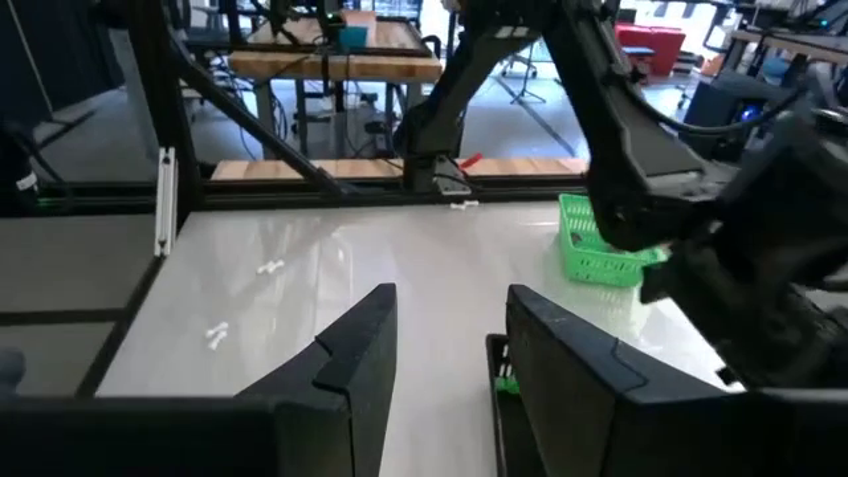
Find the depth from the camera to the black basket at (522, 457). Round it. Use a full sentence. The black basket at (522, 457) is at a depth of 36 cm.
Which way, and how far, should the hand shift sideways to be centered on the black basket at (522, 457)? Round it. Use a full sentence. The lateral offset of the black basket at (522, 457) from the gripper fingertips is 8 cm right.
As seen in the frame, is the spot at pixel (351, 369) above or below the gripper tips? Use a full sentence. The spot at pixel (351, 369) appears below the gripper tips in the frame.
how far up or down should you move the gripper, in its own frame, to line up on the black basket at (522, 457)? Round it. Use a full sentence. The gripper's vertical error to the black basket at (522, 457), expressed in its own frame, is 25 cm down.
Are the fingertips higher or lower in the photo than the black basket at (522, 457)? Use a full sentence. In the photo, the fingertips appear higher than the black basket at (522, 457).
